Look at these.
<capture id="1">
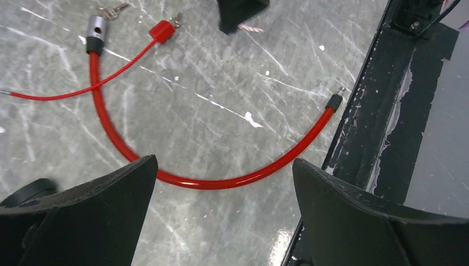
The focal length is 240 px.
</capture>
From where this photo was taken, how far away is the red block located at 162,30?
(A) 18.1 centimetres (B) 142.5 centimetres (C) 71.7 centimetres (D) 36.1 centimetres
D
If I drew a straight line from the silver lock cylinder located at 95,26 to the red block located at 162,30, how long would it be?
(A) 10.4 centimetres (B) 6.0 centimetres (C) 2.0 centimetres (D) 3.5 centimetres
A
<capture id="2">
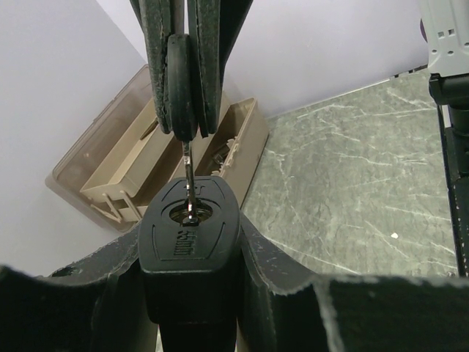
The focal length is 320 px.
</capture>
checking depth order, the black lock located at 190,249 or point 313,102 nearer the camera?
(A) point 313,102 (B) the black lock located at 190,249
B
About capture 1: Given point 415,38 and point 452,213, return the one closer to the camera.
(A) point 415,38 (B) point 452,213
B
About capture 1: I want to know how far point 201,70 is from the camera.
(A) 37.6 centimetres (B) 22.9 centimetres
A
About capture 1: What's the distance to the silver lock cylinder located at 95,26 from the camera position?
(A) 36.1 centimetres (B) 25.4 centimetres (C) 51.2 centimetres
A
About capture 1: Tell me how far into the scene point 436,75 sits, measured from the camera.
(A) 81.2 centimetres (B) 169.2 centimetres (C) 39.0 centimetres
C
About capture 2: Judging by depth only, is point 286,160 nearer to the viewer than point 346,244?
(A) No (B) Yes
A
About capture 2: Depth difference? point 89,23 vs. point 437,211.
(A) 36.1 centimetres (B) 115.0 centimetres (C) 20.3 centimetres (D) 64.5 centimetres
A
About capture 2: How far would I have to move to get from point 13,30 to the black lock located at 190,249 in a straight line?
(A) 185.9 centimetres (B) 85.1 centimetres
B
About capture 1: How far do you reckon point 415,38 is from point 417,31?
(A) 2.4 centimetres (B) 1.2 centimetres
B
